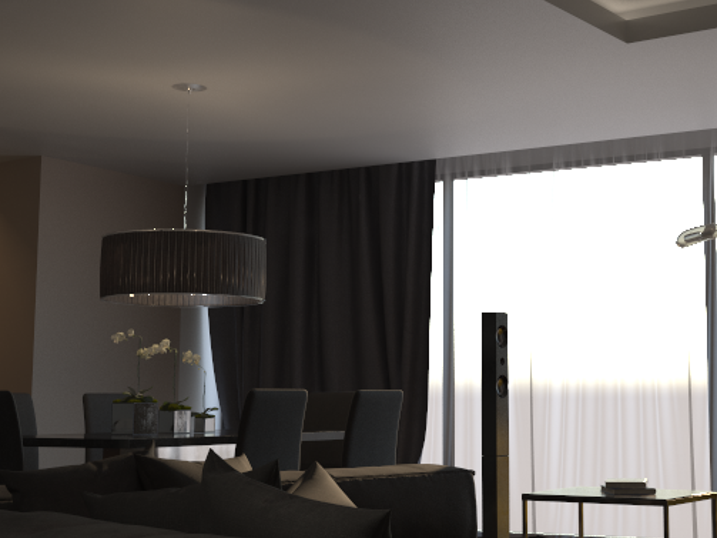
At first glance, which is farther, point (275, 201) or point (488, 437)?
point (275, 201)

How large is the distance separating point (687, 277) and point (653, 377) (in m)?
0.67

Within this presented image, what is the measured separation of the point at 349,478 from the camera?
433 centimetres

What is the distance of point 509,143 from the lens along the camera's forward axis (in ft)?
25.4

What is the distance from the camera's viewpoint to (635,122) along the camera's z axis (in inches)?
279

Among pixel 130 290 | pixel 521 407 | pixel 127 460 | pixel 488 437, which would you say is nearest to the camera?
pixel 127 460

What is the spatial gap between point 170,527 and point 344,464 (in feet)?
11.1

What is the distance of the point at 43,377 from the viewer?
27.3 feet

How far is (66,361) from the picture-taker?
8.49 m

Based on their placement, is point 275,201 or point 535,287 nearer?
point 535,287

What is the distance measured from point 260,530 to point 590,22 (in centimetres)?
356

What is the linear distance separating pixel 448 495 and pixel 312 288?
15.3 feet

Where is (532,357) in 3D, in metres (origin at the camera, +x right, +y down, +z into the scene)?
(1.15, 0.59, 8.26)

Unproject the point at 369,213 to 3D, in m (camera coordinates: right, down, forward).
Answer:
(0.09, -0.39, 8.87)

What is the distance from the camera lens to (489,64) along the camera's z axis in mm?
5939

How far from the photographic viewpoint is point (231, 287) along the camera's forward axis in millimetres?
6107

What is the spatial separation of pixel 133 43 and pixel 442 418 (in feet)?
12.6

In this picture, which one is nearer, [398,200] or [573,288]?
[573,288]

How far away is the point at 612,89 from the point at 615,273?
1.98 metres

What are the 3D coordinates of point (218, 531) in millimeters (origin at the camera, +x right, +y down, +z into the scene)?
(-251, 478, 2347)

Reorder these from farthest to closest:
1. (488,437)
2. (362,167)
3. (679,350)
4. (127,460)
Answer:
(362,167) > (679,350) > (488,437) > (127,460)

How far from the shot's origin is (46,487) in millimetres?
3488

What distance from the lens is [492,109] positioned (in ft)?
22.5
